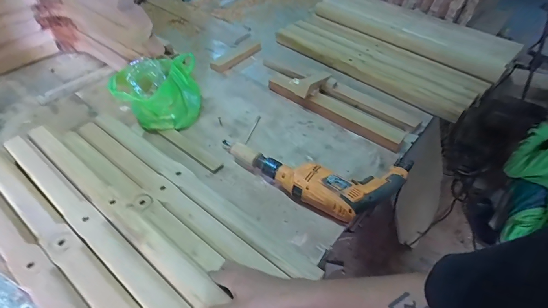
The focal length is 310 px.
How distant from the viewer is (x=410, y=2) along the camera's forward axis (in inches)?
45.58

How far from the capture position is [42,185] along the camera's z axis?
22.64 inches

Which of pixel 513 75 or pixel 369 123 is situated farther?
pixel 513 75

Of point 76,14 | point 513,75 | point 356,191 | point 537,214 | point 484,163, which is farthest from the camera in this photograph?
point 484,163

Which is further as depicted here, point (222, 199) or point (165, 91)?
point (165, 91)

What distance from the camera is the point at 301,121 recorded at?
32.84 inches

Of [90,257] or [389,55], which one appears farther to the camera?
[389,55]

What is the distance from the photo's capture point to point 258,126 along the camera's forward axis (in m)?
0.819

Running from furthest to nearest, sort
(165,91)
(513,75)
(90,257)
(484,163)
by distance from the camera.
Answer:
(484,163) → (513,75) → (165,91) → (90,257)

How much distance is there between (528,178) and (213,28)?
137.2 centimetres

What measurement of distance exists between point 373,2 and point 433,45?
27.6 centimetres

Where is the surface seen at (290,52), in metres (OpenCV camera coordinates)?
(0.058, -0.354, 1.070)

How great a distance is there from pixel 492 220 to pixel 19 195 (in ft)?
5.404

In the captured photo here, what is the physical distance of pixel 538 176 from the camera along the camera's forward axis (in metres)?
1.185

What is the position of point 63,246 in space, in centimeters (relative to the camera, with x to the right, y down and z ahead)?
(-33.7, 14.8, 49.2)

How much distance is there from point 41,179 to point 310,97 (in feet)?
2.082

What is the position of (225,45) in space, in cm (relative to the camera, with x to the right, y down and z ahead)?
(-17.2, -38.3, 108.6)

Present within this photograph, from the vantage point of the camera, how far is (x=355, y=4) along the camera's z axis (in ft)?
3.637

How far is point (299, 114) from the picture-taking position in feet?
2.777

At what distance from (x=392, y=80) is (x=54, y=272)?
2.961ft

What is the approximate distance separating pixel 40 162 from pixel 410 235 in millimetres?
1359

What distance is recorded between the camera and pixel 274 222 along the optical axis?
0.625 meters

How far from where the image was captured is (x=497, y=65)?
881 millimetres
